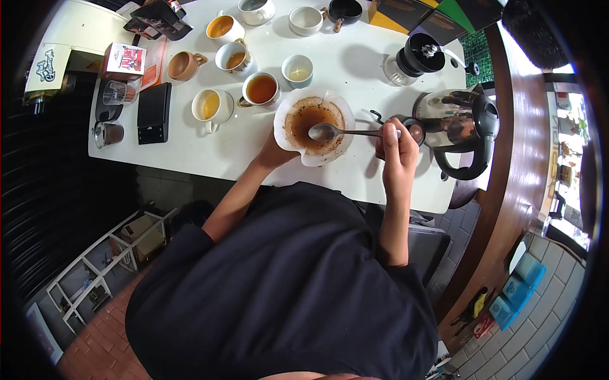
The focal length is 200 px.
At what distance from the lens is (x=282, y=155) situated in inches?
14.13

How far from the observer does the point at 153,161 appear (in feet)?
1.66

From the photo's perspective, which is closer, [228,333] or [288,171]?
[228,333]

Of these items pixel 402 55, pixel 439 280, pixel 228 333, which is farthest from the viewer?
pixel 439 280

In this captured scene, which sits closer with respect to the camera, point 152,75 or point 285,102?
point 285,102

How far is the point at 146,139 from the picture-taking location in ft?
1.50

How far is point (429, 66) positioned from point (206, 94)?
1.676ft

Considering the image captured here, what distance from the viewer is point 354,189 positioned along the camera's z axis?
47.0 centimetres

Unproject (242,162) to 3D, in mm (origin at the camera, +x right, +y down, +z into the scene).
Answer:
(-139, -67, 472)

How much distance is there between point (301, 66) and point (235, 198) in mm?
331

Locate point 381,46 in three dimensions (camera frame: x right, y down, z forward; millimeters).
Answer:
(221, -377, 374)

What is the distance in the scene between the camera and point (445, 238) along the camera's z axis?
62.1 centimetres

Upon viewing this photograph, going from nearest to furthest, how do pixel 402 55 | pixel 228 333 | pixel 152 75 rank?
pixel 228 333, pixel 402 55, pixel 152 75

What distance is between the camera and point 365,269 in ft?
0.76

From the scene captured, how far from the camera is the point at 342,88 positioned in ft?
1.37

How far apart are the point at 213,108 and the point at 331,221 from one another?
1.327 feet

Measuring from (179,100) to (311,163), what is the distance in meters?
0.46

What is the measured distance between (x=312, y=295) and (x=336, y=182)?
323 mm

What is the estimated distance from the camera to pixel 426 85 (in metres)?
0.39

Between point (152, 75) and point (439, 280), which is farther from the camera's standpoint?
point (439, 280)

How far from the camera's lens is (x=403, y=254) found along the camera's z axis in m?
0.34

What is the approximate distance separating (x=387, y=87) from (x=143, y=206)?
2.14m

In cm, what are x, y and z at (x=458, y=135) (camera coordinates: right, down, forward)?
(38.0, -12.8, 33.1)
